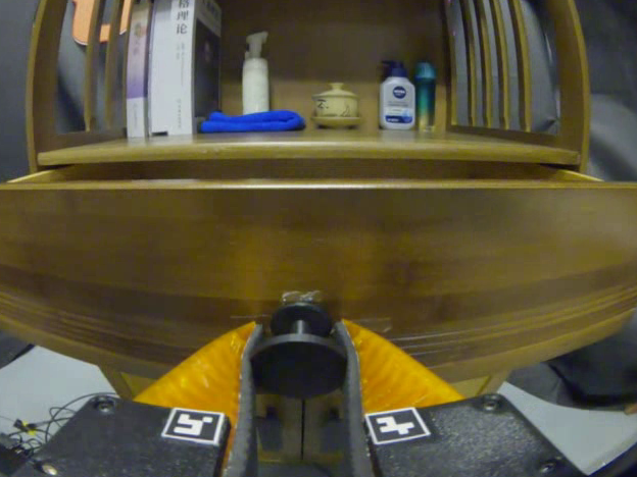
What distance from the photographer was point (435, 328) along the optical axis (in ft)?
0.522

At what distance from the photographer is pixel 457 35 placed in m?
0.445

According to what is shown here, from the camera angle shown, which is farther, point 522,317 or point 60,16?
point 60,16

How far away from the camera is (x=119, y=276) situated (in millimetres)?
141

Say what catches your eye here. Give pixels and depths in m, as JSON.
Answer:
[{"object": "countertop", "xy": [508, 148], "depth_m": 0.257}, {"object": "small lidded ceramic jar", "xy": [335, 105], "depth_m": 0.473}, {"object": "white lotion bottle", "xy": [397, 97], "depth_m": 0.506}, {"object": "folded blue cloth", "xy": [252, 121], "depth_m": 0.417}, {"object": "white pump bottle", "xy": [255, 73], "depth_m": 0.475}, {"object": "dark round knob", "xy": [301, 354], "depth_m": 0.107}]

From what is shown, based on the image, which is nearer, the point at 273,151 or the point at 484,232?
the point at 484,232

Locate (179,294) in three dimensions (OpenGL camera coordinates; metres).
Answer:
(-0.064, -0.031, -0.145)

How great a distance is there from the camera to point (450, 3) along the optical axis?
0.423 m

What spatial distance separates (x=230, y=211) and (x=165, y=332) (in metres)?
0.085

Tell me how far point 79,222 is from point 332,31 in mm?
565

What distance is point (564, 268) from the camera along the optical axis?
0.152m

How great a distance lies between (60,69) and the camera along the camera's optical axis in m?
0.729

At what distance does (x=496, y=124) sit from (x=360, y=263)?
403 millimetres

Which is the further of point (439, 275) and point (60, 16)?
point (60, 16)

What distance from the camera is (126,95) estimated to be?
375 mm

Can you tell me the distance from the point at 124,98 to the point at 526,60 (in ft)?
1.763

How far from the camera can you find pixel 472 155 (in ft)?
0.800

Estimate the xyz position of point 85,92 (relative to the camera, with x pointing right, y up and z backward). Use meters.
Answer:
(-0.286, 0.197, -0.297)
